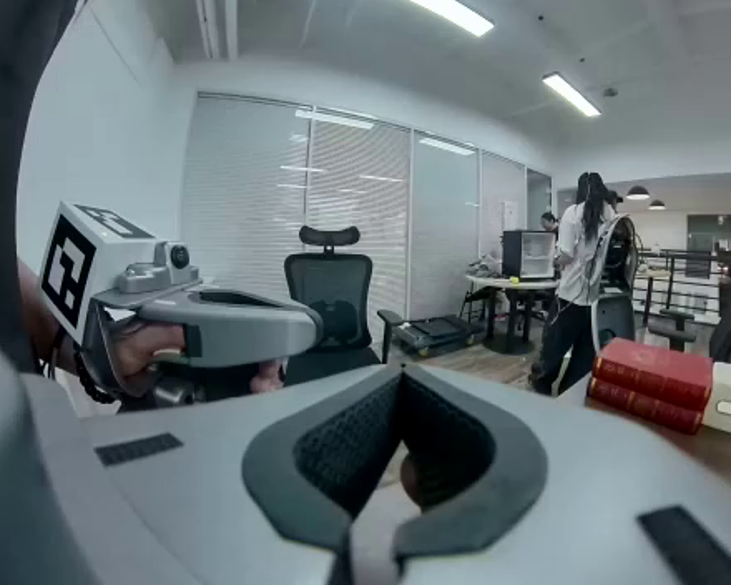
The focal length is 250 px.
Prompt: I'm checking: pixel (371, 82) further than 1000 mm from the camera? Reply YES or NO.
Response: YES

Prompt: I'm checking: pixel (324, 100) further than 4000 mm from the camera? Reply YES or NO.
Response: NO

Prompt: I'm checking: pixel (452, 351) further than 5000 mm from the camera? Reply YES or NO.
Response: NO

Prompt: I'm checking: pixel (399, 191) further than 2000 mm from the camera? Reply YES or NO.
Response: YES

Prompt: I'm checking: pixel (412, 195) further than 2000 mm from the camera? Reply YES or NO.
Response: YES

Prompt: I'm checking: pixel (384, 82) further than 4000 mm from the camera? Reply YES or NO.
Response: NO

